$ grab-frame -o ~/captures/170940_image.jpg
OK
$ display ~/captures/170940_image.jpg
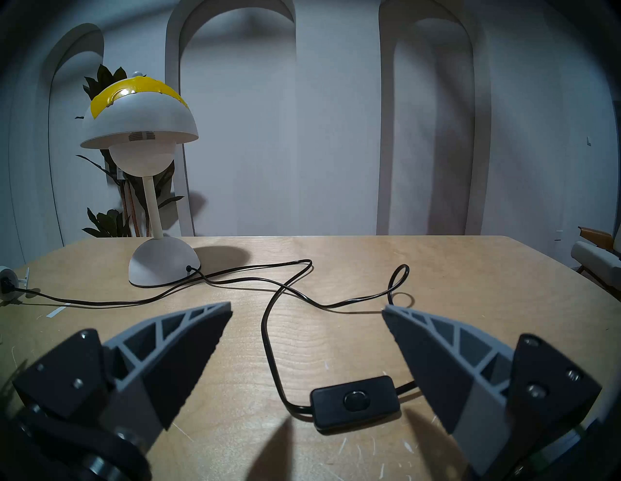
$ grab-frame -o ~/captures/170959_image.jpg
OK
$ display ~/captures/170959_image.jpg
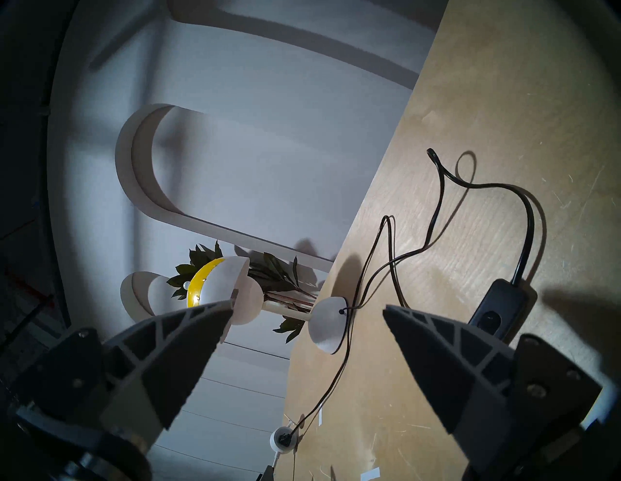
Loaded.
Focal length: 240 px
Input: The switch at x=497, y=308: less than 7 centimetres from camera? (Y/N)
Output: N.
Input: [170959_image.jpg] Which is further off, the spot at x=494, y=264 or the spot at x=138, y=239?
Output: spot at x=138, y=239
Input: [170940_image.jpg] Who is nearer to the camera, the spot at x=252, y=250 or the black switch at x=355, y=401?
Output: black switch at x=355, y=401
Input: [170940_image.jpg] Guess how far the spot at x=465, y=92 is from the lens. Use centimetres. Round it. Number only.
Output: 153
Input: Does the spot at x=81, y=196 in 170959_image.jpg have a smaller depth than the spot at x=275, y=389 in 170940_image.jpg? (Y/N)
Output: N.
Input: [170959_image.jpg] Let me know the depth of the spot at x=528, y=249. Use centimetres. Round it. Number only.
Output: 13
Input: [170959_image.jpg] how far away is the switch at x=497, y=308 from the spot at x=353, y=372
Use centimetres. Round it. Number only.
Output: 27
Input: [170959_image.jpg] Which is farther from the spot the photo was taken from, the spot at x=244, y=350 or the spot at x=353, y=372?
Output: spot at x=244, y=350
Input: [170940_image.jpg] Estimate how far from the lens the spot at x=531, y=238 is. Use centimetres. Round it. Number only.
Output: 166
